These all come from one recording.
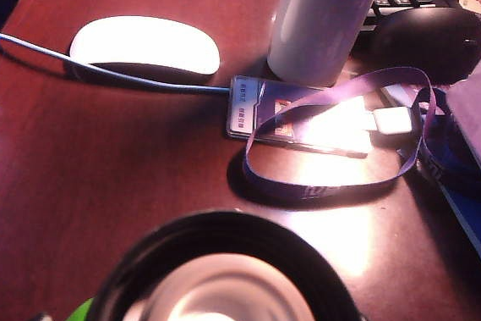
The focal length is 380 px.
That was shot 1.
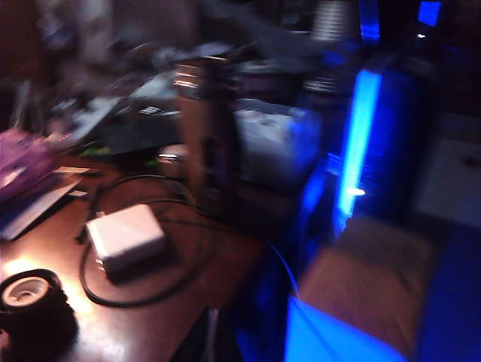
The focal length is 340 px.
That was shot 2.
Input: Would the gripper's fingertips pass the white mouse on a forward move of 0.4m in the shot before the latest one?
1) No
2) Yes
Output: 2
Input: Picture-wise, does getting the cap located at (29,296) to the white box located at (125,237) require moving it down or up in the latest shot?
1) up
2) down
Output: 1
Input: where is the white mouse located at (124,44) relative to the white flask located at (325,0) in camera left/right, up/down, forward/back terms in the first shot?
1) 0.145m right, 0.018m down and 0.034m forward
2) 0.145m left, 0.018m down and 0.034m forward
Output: 2
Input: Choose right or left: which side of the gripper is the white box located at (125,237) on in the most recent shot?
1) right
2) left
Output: 2
